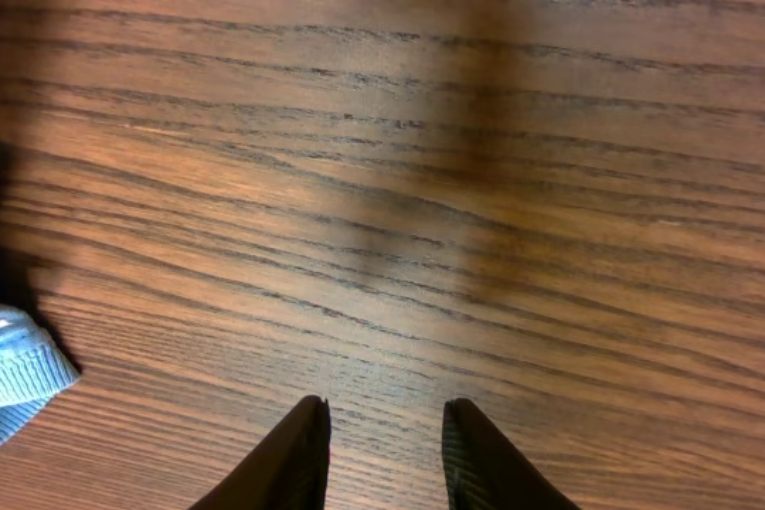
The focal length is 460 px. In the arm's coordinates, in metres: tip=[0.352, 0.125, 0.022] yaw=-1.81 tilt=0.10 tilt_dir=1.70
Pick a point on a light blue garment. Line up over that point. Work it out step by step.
Light blue garment: pixel (2, 367)
Spot straight below the gripper: (394, 335)
Error right in the image ≈ -0.106 m
Error up in the image ≈ -0.010 m
Image right, in the arm's axes = (cos(yaw), sin(yaw)) = (cos(-1.81), sin(-1.81)) = (-0.237, -0.972)
Image up, in the arm's axes = (-sin(yaw), cos(yaw)) = (0.972, -0.237)
Move = error right * image right + error up * image up = -0.106 * (-0.237, -0.972) + (-0.010) * (0.972, -0.237) = (0.015, 0.105) m
New position = tip + move = (0.352, 0.125) + (0.015, 0.105) = (0.367, 0.230) m
Distance to move = sqrt(0.015^2 + 0.105^2) = 0.106 m
Lined up to begin with (within 0.02 m)? 0.106 >= 0.02, so no
